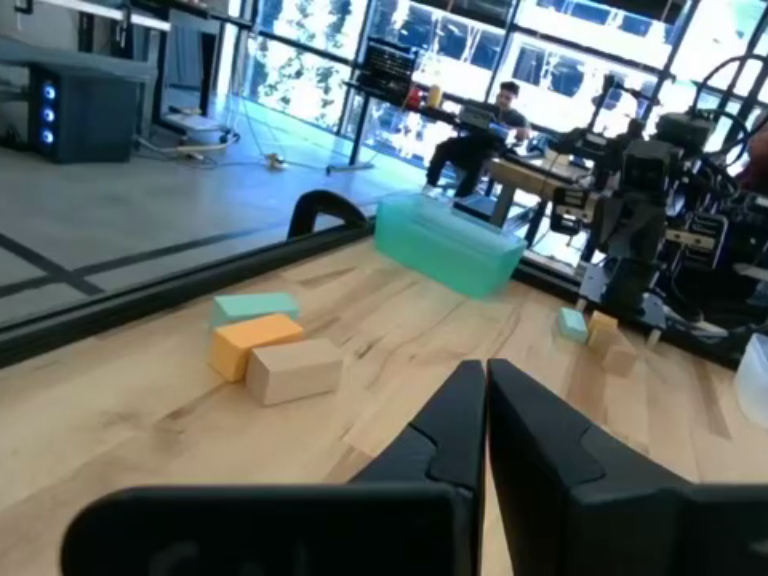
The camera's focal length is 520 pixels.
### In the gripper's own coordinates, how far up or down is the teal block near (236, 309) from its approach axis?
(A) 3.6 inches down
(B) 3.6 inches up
A

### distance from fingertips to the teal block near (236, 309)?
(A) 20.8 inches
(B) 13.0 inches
B

